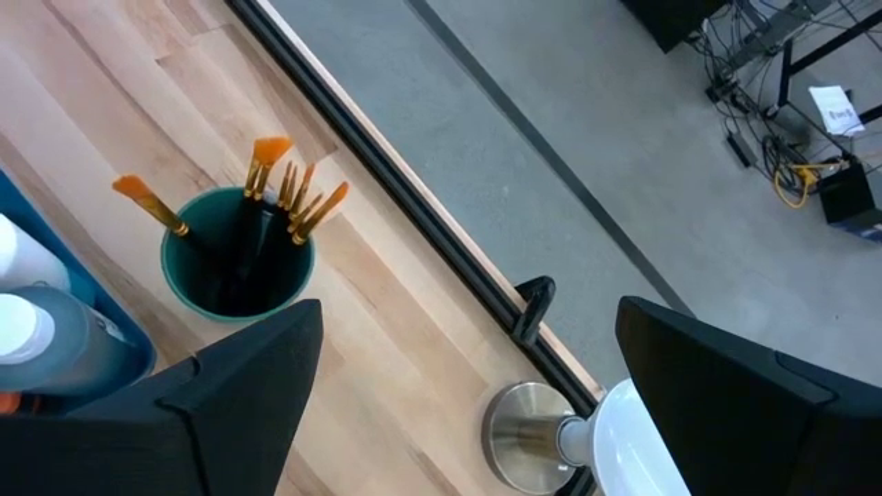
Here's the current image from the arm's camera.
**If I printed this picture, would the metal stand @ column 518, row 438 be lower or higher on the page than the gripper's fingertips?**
lower

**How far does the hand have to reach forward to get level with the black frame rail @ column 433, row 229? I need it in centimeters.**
34

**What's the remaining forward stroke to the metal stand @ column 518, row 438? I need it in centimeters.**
23

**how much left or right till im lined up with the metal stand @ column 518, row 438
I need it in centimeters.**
6 to the right

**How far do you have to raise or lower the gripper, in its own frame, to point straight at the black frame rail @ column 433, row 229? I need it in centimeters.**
9 down

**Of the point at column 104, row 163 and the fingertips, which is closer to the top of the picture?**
the point at column 104, row 163

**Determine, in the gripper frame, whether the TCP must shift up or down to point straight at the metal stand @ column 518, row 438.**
down

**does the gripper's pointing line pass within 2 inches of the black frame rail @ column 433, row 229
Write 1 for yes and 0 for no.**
0

